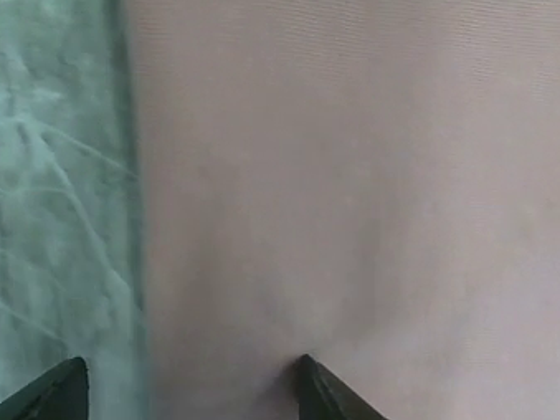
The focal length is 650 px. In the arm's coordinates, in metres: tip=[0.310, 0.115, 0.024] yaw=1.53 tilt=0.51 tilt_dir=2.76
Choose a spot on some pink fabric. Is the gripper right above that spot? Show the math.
Pink fabric: pixel (436, 119)
Where the gripper would land: (184, 357)
Error right in the image ≈ 0.058 m
Error up in the image ≈ 0.054 m
Image right, in the arm's axes = (cos(yaw), sin(yaw)) = (cos(1.53), sin(1.53)) = (0.041, 0.999)
Image up, in the arm's axes = (-sin(yaw), cos(yaw)) = (-0.999, 0.041)
Move = error right × image right + error up × image up = 0.058 × (0.041, 0.999) + 0.054 × (-0.999, 0.041) = (-0.052, 0.060) m
Target = tip + move = (0.310, 0.115) + (-0.052, 0.060) = (0.258, 0.175) m
Distance to move = √((-0.052)² + 0.060²) = 0.079 m
Lined up (within 0.02 m)? 0.079 ≥ 0.02, so no
